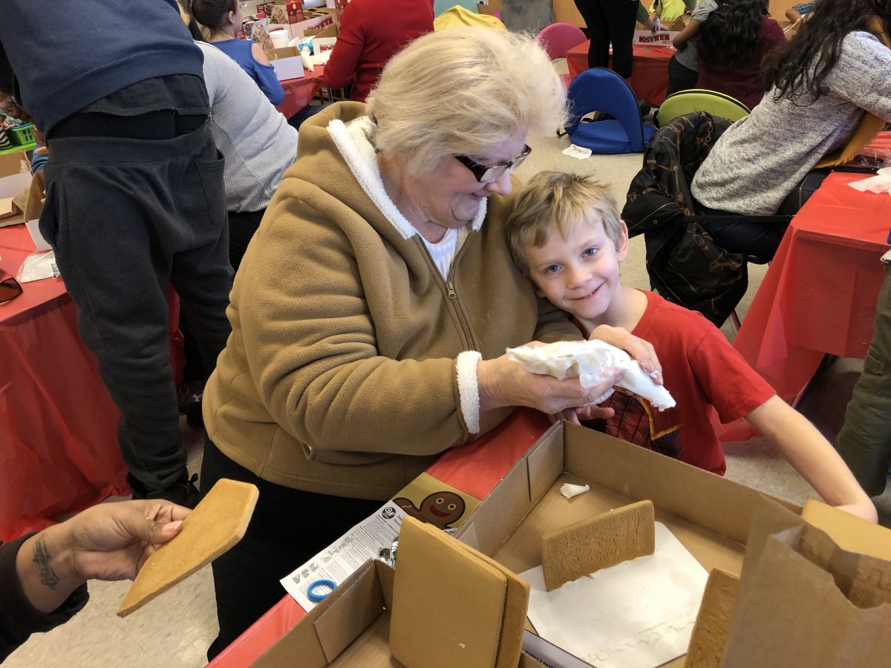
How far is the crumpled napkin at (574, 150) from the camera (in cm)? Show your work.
Edge pixels: (563, 149), (590, 157)
Physical size ≈ 22.2 cm
Size in the image = √((590 − 563)² + (157 − 149)²) = 28 px
Focal length ≈ 630 px
Distance from the camera = focal length × physical size ÷ size in the image = 630 × 22.2 ÷ 28 = 499.5 cm
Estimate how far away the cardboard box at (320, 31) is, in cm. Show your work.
Edge pixels: (304, 36), (338, 28)
Physical size ≈ 29.4 cm
Size in the image = √((338 − 304)² + (36 − 28)²) = 35 px
Distance from the camera = focal length × physical size ÷ size in the image = 630 × 29.4 ÷ 35 = 529.2 cm
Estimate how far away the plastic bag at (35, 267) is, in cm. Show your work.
Edge pixels: (16, 277), (58, 270)
Physical size ≈ 14.8 cm
Size in the image = √((58 − 16)² + (277 − 270)²) = 43 px
Distance from the camera = focal length × physical size ÷ size in the image = 630 × 14.8 ÷ 43 = 216.8 cm
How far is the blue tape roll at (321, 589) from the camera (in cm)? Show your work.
Edge pixels: (309, 600), (332, 580)
Physical size ≈ 4.4 cm
Size in the image = √((332 − 309)² + (600 − 580)²) = 30 px
Distance from the camera = focal length × physical size ÷ size in the image = 630 × 4.4 ÷ 30 = 92.4 cm
